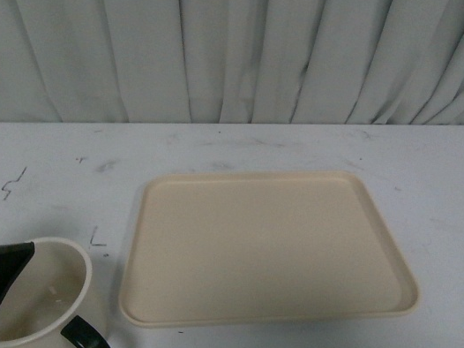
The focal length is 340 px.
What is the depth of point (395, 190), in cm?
50.4
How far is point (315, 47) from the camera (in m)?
0.526
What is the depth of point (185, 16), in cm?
50.0
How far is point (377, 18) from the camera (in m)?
0.511
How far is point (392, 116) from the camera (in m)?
0.612
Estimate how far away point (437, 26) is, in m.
0.495
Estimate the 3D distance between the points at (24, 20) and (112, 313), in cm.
41.7
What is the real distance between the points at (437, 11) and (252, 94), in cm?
29.1
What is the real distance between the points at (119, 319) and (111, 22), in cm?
38.9
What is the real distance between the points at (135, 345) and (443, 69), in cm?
59.0
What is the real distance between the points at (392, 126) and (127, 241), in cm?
48.5
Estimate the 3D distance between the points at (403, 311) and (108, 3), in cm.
51.2
